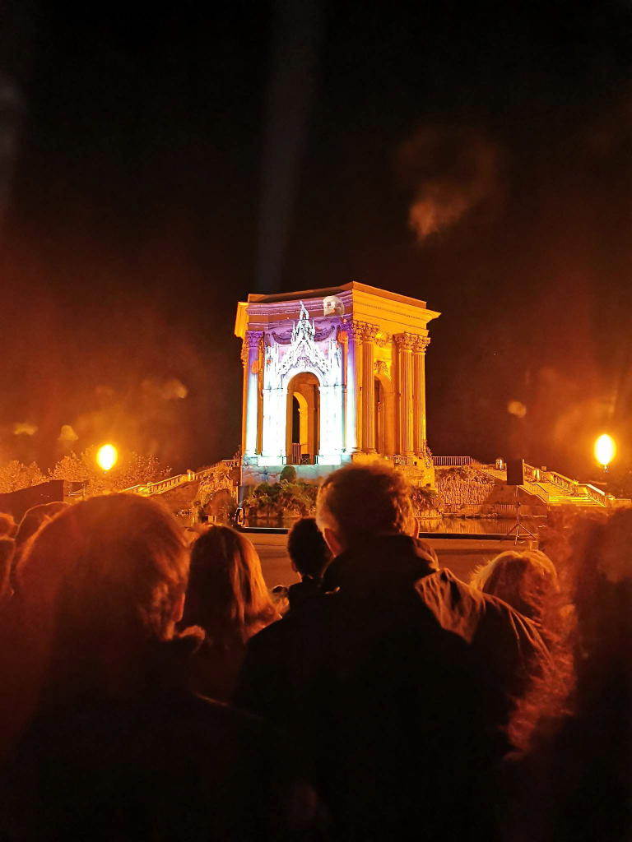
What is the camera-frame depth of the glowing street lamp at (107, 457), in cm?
782.0
